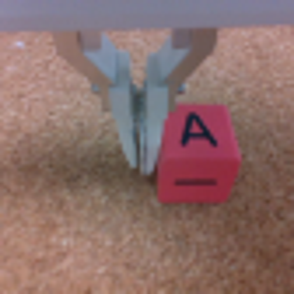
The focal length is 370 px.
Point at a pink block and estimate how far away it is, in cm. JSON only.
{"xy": [201, 159], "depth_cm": 15.6}
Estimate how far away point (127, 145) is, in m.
0.170
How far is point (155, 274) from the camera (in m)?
0.159
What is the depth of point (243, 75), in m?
0.253
